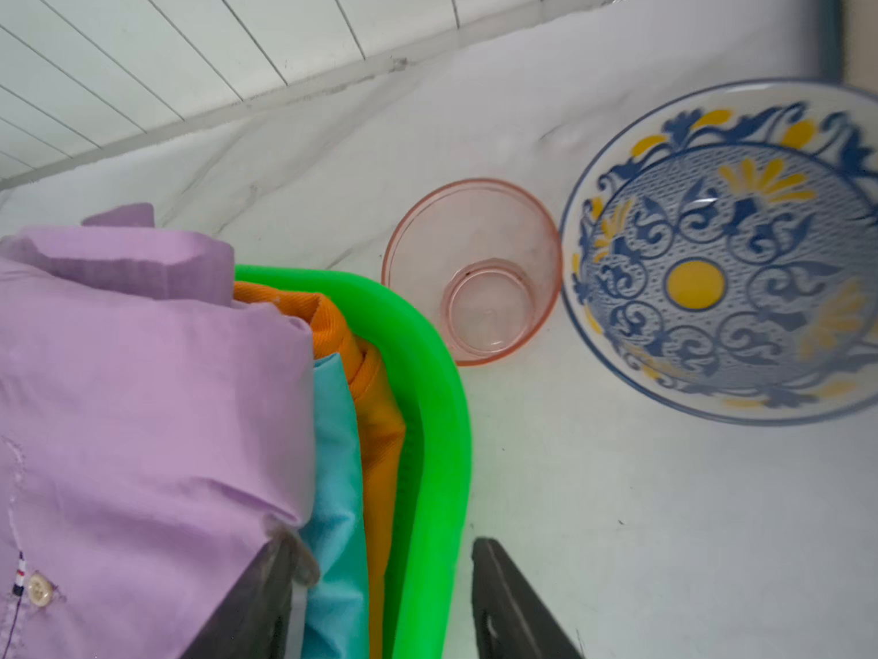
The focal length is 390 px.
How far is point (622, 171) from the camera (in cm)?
16.4
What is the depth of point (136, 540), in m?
0.14
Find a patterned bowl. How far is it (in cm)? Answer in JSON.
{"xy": [754, 228], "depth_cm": 16.7}
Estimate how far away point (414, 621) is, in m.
0.12
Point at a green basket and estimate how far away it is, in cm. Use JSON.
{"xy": [424, 600], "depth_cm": 12.3}
